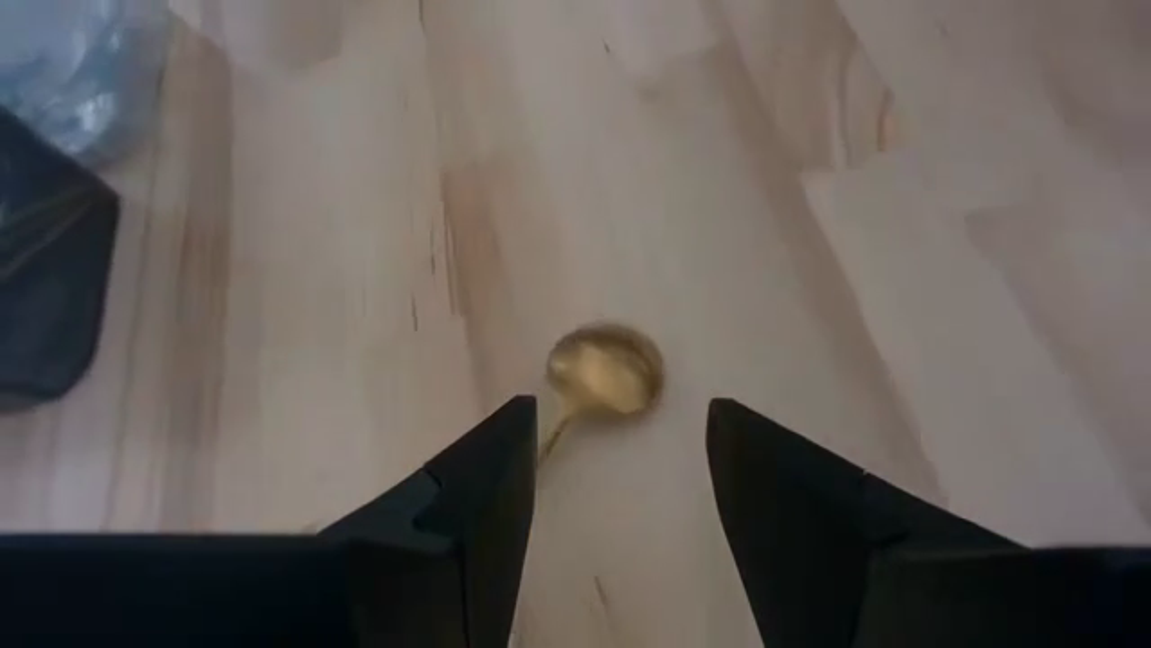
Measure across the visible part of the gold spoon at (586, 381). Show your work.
True size: about 3.5 cm
Opposite edges: (564, 335), (606, 421)
Size in the image = sqrt((606 - 564)^2 + (421 - 335)^2) = 96 px
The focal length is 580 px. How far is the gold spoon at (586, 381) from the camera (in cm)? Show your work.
Distance from the camera = focal length * true size / size in the image = 580 * 3.5 / 96 = 21.1 cm
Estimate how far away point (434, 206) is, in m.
0.26
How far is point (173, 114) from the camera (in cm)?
32.6
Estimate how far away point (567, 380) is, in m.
0.21
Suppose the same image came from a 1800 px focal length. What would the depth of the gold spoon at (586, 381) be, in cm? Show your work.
Distance from the camera = focal length * true size / size in the image = 1800 * 3.5 / 96 = 65.6 cm
